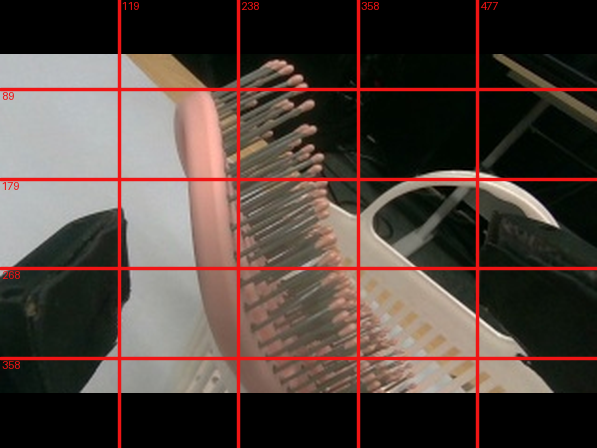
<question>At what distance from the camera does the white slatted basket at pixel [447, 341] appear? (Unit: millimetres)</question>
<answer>205 mm.</answer>
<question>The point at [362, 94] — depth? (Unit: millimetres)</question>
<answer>1739 mm.</answer>
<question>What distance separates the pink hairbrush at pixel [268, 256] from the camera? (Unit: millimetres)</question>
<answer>75 mm.</answer>
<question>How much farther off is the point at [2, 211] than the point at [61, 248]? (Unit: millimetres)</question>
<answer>159 mm.</answer>
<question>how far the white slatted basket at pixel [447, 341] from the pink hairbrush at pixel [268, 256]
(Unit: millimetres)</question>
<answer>158 mm.</answer>
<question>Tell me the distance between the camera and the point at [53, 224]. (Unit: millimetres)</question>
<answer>238 mm.</answer>
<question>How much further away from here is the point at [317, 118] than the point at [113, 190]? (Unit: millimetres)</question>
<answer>1223 mm.</answer>
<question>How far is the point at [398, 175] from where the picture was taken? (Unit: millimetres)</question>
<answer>1803 mm.</answer>
